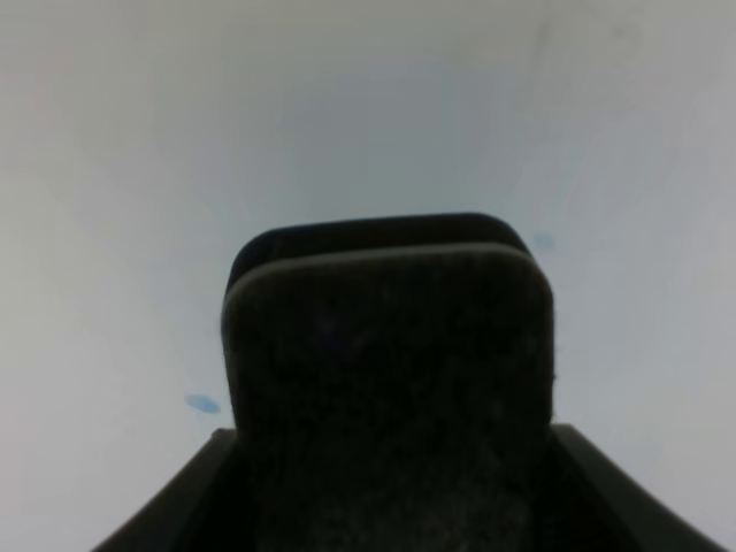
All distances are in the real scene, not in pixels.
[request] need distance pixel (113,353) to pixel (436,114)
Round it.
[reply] 12cm.
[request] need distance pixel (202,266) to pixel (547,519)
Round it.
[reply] 12cm.
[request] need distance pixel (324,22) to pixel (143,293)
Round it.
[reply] 9cm.
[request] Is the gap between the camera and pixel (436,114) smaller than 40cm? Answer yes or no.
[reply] Yes.
